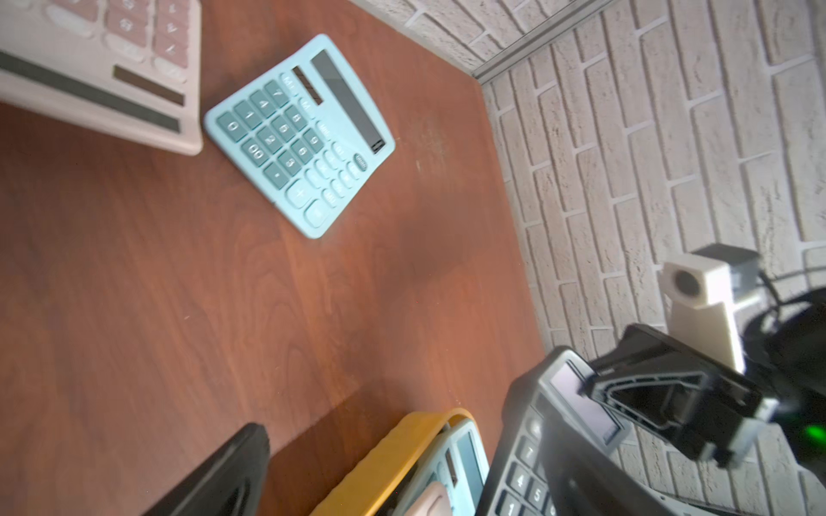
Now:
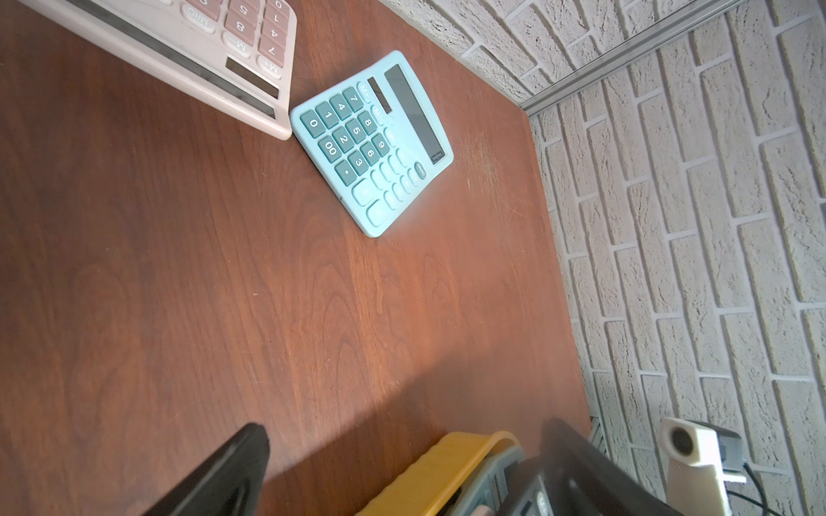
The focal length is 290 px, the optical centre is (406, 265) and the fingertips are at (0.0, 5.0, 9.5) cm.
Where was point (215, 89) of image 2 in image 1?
[98, 108]
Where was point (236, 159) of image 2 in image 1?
[146, 177]
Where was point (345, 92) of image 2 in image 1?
[267, 87]
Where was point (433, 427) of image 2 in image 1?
[392, 411]
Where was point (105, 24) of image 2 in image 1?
out of view
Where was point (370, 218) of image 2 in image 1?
[308, 220]
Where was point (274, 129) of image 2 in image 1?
[178, 146]
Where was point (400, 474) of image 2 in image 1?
[361, 460]
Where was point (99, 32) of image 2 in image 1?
out of view
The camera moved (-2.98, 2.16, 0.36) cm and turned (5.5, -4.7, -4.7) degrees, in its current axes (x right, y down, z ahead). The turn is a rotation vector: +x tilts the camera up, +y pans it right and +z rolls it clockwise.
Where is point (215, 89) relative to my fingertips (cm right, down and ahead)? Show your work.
Same point in image 1: (98, 108)
Lens distortion: small
Corrected for the turn = (98, 108) rotated by (-5.5, 4.7, 4.7) degrees = (168, 132)
Parallax in x = 168 - 215 = -47 px
Pixels from centre = 168 - 406 = -238 px
Depth = (focal length · move right - pixels from centre · move ahead) / parallax = (290 · (-2.98) - (-238) · 0.36) / (-47) = (-864.2 - (-85.68)) / (-47) = -778.52 / (-47) = 16.6 cm
Right of the camera ≈ -10.9 cm
Down from the camera ≈ -9.5 cm
Offset = (right, down, depth) - fingertips = (-10.9, -9.5, 16.6) - (0.0, 5.0, 9.5) = (-10.9, -14.5, 7.1) cm
Between the fingers? no
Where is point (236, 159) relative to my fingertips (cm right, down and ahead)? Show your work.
Same point in image 1: (146, 177)
Lens distortion: small
Corrected for the turn = (146, 177) rotated by (-5.5, 4.7, 4.7) degrees = (198, 193)
Parallax in x = 198 - 236 = -38 px
Pixels from centre = 198 - 406 = -208 px
Depth = (focal length · move right - pixels from centre · move ahead) / parallax = (290 · (-2.98) - (-208) · 0.36) / (-38) = (-864.2 - (-74.88)) / (-38) = -789.32 / (-38) = 20.8 cm
Right of the camera ≈ -12.2 cm
Down from the camera ≈ -7.2 cm
Offset = (right, down, depth) - fingertips = (-12.2, -7.2, 20.8) - (0.0, 5.0, 9.5) = (-12.2, -12.2, 11.3) cm
Between the fingers? no
